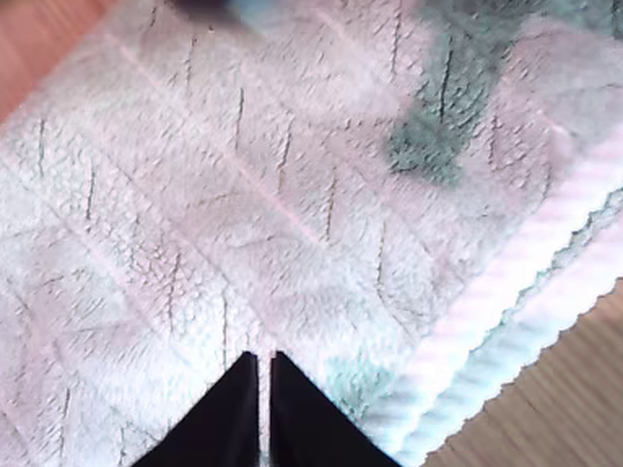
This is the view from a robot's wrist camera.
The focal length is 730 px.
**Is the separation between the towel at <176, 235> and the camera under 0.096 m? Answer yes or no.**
No.

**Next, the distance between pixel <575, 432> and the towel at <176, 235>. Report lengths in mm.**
106 mm.

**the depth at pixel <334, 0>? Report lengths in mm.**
192 mm.

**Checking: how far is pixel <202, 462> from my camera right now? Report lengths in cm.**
9.0 cm.

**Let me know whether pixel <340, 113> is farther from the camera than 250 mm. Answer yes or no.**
No.

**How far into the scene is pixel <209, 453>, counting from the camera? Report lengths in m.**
0.093 m.

